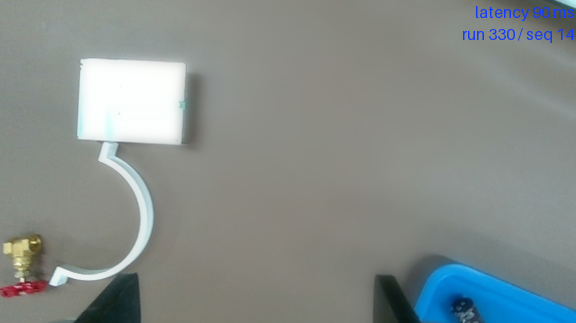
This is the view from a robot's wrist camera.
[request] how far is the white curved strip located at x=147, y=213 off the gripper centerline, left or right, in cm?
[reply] left by 15.9
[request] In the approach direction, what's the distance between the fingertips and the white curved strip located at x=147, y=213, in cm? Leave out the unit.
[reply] 33.2
